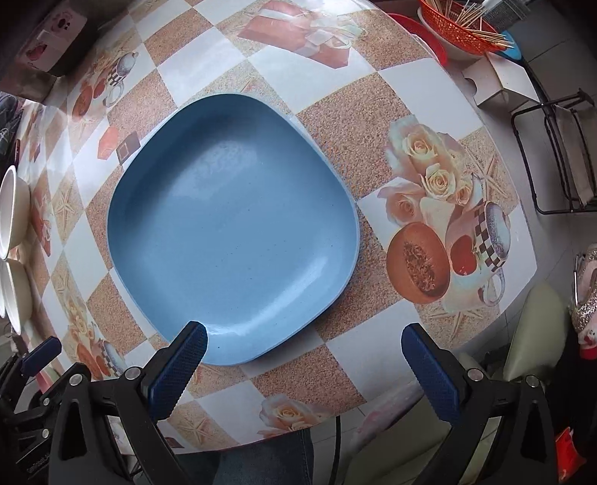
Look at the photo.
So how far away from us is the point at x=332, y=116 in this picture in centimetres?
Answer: 18.5 centimetres
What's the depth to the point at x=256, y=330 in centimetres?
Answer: 20.1 centimetres
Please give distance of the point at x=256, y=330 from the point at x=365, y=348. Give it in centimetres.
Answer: 10.6 centimetres
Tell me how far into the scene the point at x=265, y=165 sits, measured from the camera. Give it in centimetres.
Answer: 19.1 centimetres
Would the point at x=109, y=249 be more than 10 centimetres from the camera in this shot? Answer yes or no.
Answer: yes
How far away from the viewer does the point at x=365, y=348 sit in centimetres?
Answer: 20.6 centimetres
